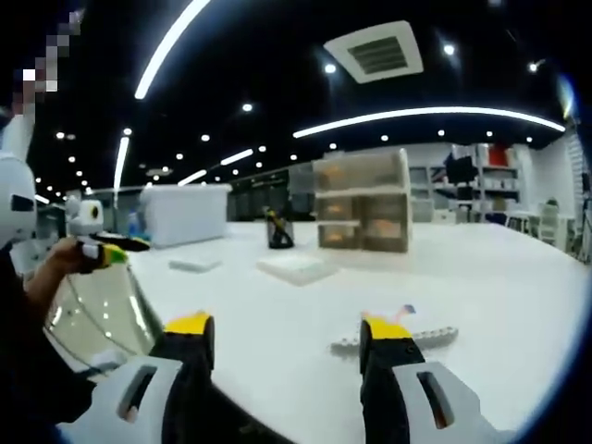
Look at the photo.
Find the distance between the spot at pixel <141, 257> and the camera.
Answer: 0.514 meters
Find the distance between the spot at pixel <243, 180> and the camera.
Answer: 5.996 meters
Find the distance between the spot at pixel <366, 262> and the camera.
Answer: 0.365 meters
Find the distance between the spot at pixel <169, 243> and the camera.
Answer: 0.679 meters
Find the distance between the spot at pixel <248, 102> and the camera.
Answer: 2.926 meters
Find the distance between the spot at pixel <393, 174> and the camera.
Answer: 0.360 meters
